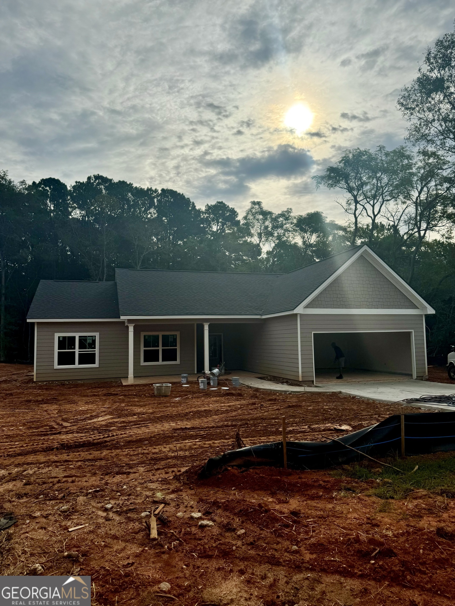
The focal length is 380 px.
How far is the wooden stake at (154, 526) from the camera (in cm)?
370.9
